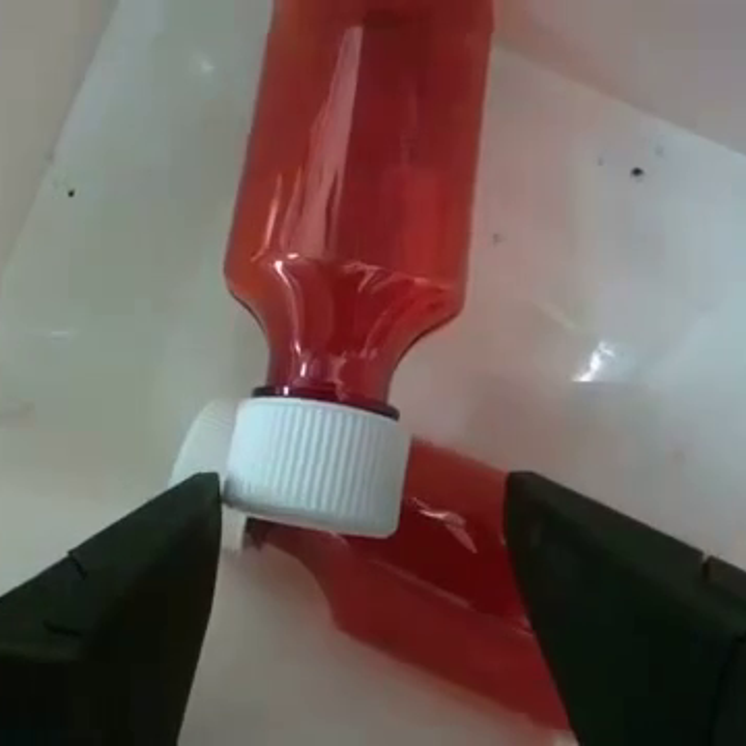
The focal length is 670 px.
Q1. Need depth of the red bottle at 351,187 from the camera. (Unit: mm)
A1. 112 millimetres

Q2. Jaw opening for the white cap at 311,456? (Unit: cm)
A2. 2.0 centimetres

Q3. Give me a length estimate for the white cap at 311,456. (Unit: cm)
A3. 2.9 centimetres

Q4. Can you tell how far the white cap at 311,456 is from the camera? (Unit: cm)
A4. 10.5 centimetres

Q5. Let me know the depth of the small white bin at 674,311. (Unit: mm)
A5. 143 millimetres

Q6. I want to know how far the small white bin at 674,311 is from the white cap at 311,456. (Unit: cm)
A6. 9.1 centimetres

